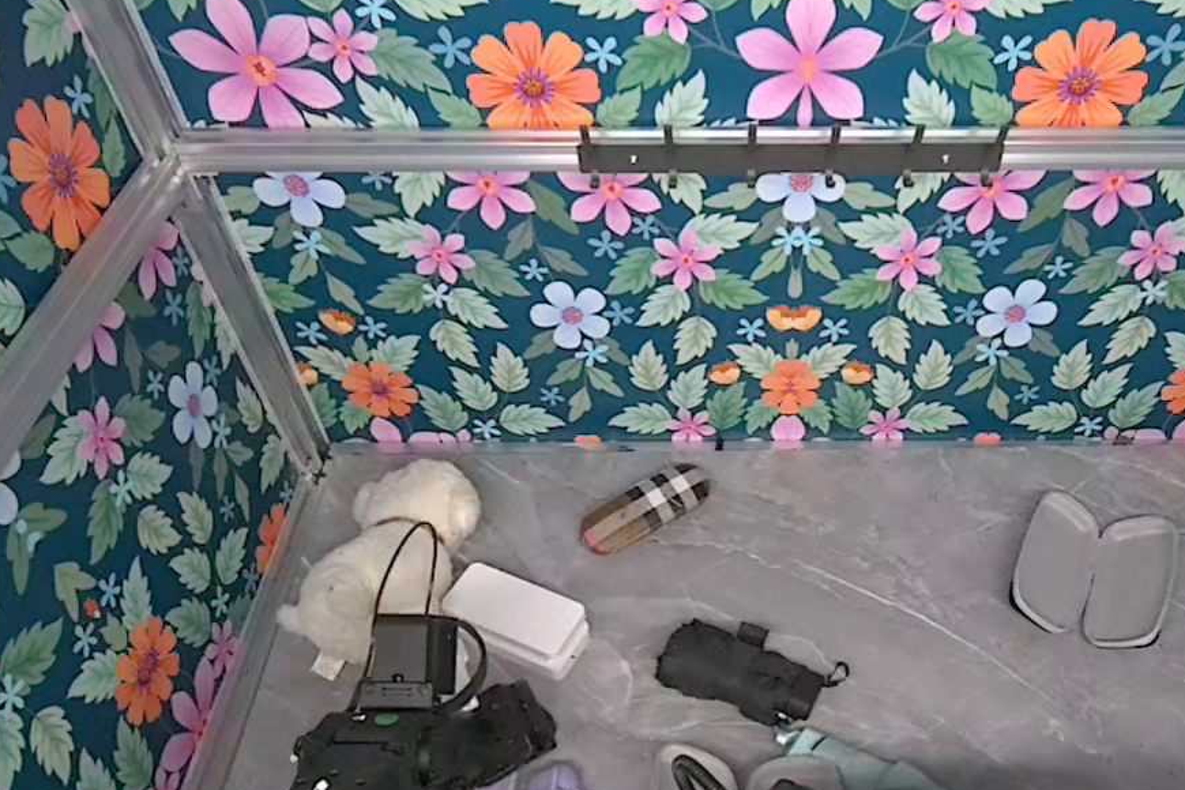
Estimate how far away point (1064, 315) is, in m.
1.120
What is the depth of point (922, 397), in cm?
121.7
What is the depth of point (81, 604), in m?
0.866
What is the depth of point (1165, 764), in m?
0.959
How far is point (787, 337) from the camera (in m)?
1.152
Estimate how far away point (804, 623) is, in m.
1.080
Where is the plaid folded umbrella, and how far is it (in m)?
(636, 510), 1.125 m
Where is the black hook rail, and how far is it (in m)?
(672, 161), 0.942 m
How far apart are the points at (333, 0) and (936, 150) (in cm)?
54.9
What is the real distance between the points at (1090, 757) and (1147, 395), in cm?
48.5
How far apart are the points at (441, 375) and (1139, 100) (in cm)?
80.0
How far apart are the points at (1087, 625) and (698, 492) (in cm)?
45.1
